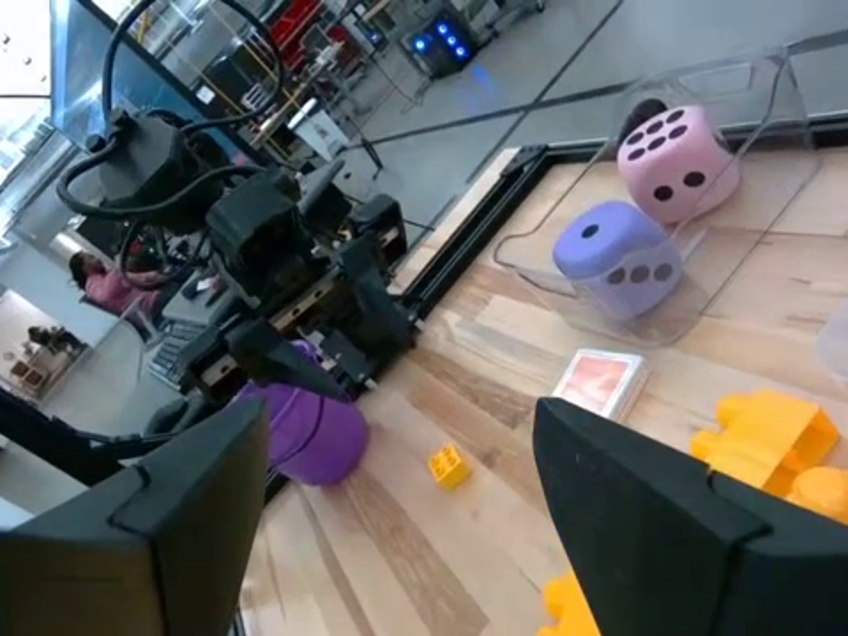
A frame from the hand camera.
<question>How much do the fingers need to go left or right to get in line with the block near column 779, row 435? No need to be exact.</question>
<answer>right 0.24 m</answer>
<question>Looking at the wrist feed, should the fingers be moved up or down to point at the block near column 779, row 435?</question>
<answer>down</answer>
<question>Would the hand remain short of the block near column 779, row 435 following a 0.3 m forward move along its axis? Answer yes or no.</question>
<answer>no</answer>
